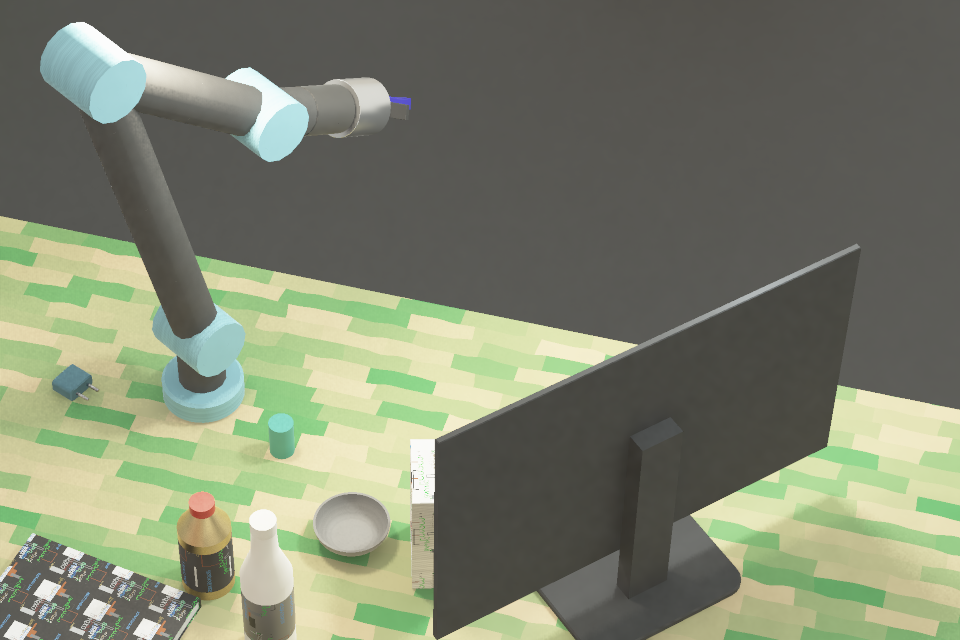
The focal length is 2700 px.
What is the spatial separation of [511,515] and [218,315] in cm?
52.5

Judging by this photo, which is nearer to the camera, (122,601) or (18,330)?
(122,601)

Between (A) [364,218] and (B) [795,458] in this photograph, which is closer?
(B) [795,458]

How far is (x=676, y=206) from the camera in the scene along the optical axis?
14.994 ft

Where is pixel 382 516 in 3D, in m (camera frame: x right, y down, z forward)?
(-0.118, 0.237, 3.253)

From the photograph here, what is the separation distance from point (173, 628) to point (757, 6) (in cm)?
220.0

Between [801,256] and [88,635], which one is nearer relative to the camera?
[88,635]

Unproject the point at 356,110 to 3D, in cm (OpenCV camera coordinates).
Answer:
(-14.9, -25.2, 324.6)

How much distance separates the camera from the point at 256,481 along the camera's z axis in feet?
10.862

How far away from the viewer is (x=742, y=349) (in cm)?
301.7

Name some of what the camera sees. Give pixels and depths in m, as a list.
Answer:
- bottle [205, 548]: 3.113 m

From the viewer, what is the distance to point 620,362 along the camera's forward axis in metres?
2.898

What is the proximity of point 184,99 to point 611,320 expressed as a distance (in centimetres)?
151.7

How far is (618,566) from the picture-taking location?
10.408ft

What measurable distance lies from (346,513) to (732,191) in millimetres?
1524

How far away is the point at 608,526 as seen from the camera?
310.5 cm

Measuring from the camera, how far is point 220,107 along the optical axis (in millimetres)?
3041

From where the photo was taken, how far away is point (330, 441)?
11.013 feet
